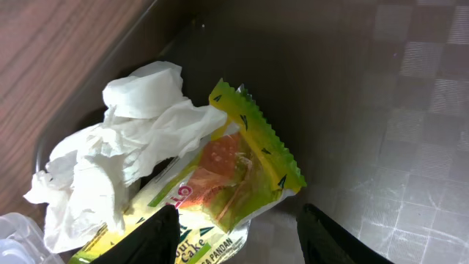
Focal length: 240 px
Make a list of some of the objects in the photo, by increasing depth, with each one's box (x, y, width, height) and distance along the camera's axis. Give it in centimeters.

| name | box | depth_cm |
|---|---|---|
| crumpled white tissue | [24, 62, 202, 191] | 9.6 |
| yellow snack wrapper | [70, 80, 236, 184] | 10.5 |

